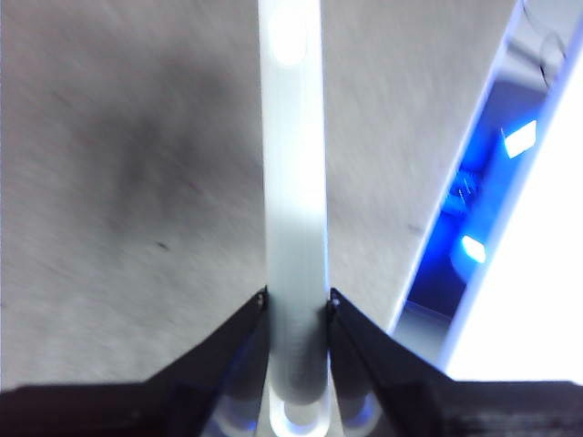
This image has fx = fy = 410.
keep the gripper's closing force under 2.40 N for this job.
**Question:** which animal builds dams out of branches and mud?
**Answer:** the beaver

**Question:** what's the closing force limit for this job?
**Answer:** the closing force has to stay under 2.40 N.

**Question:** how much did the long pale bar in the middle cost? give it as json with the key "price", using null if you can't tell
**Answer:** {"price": null}

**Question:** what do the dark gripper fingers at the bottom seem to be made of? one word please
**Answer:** rubber

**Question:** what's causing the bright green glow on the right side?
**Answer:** the glow on the right is actually blue, not green.

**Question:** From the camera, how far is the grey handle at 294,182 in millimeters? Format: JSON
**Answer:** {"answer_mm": 112}

